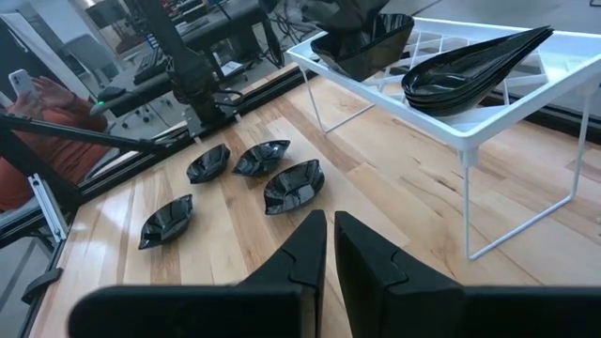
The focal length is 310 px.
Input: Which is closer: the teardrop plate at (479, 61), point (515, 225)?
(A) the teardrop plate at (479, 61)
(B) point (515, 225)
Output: A
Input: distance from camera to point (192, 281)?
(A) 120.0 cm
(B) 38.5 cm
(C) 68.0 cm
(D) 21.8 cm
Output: B
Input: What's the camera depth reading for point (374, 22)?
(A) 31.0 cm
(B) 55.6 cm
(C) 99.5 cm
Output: A
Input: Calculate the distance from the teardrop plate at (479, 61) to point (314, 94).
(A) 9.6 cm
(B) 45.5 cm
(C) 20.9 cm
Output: B
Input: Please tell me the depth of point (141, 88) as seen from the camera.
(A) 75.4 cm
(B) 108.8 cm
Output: B
